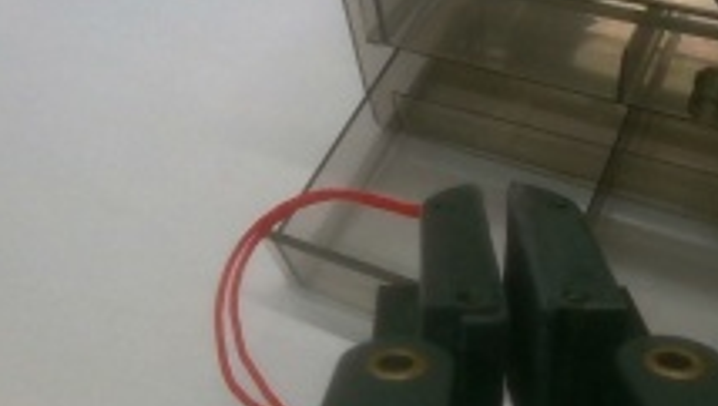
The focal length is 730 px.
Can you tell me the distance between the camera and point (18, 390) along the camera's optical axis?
0.220m

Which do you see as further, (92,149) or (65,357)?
(92,149)

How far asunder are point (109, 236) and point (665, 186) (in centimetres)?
18.0

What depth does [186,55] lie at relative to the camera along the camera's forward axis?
0.979 ft

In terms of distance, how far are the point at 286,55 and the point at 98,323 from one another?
0.122m

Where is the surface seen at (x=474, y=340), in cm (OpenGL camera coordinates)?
(1.2, -1.4, -7.5)

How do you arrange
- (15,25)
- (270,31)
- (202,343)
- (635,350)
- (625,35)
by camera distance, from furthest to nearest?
(15,25) > (270,31) > (202,343) > (625,35) > (635,350)

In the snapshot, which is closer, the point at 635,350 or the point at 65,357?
the point at 635,350

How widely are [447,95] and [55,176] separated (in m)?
0.143

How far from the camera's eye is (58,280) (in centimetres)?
24.2

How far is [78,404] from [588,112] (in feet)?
0.582

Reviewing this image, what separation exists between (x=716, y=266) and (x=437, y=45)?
102 millimetres

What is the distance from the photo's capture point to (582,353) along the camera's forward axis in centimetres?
7.3

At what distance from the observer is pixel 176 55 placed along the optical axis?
0.299m

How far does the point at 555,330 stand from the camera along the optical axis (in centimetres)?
7.3

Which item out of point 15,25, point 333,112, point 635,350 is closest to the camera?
point 635,350

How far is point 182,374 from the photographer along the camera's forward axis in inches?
8.37

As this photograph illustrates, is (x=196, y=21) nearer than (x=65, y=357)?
No

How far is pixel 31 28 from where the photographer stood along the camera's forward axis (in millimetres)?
328

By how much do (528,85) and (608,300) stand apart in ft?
0.587

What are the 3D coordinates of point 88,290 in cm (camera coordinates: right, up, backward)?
(-8.4, -2.7, -23.7)

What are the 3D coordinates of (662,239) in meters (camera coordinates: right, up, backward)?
(0.089, -0.011, -0.207)

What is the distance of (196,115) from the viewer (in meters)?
0.276
